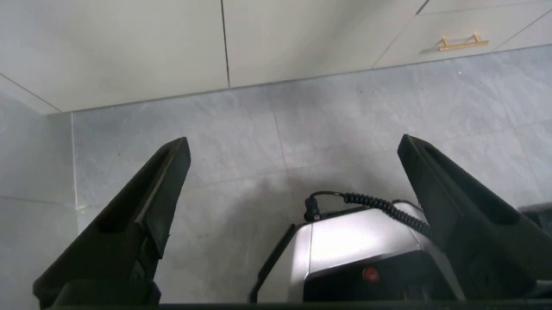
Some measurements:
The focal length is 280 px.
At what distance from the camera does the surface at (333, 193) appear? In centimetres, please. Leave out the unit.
79.7
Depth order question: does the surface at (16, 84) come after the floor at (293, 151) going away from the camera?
No.
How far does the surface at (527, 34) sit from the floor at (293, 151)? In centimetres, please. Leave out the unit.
74.2
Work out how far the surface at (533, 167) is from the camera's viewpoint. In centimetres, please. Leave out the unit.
87.6
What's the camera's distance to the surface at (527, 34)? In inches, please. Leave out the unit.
30.8
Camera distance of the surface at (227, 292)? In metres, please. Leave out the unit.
0.711
